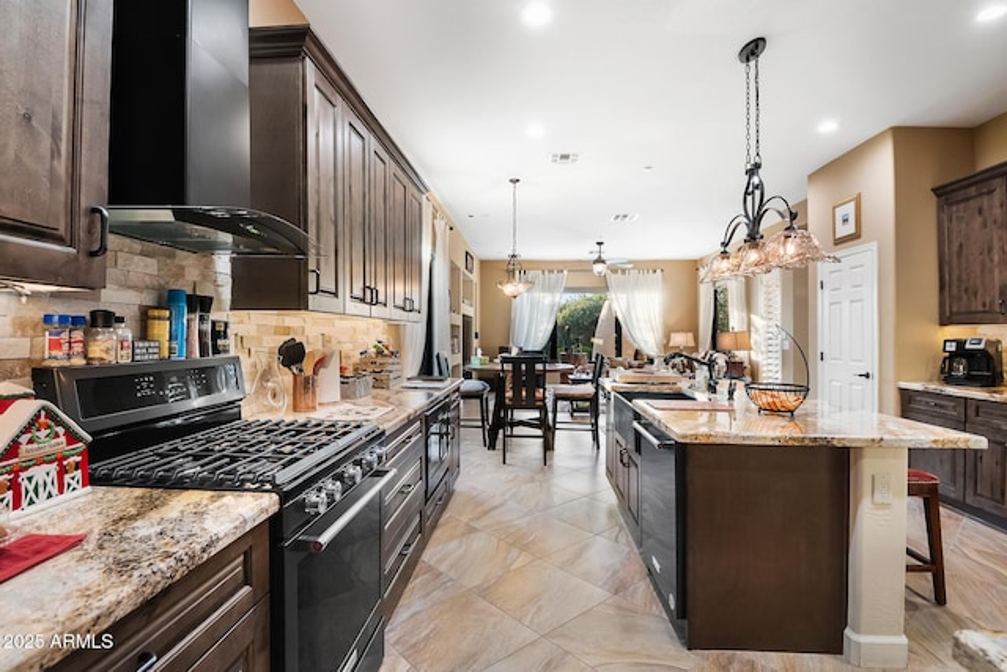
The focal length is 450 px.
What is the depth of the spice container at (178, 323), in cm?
152.1
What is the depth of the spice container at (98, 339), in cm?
123.2
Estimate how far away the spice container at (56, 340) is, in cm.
113.1
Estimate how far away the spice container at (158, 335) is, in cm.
146.1
